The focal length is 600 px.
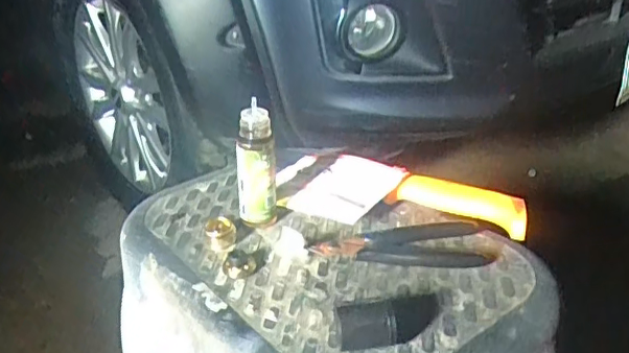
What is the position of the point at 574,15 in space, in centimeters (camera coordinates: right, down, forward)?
(42.8, -26.6, 99.6)

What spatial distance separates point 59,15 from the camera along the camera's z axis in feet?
4.540

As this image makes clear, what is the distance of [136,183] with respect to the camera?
1.439m

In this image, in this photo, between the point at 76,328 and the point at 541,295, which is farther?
the point at 76,328

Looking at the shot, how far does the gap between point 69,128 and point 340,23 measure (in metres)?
0.971

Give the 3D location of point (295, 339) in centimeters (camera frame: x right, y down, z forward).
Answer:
(-1.2, 10.3, 38.1)

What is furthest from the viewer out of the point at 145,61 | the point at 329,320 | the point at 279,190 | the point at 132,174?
the point at 132,174

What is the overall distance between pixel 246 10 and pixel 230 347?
648mm

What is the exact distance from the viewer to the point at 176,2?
0.908m

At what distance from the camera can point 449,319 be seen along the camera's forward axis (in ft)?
1.272

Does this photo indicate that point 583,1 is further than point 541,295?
Yes

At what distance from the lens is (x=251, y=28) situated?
929mm

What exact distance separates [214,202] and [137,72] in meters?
0.831

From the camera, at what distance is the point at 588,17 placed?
3.426 feet

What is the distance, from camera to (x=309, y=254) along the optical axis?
0.448 meters

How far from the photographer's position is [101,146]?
1.514 meters

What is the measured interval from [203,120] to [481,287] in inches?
29.83

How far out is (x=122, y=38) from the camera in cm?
123.6

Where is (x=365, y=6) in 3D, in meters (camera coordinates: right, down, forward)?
(0.075, -0.250, 0.890)

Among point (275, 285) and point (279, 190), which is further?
point (279, 190)

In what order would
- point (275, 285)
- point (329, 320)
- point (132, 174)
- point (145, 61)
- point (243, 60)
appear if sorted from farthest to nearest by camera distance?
point (132, 174) > point (145, 61) > point (243, 60) > point (275, 285) > point (329, 320)

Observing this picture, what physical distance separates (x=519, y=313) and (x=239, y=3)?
2.235 ft

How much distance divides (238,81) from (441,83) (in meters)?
0.319
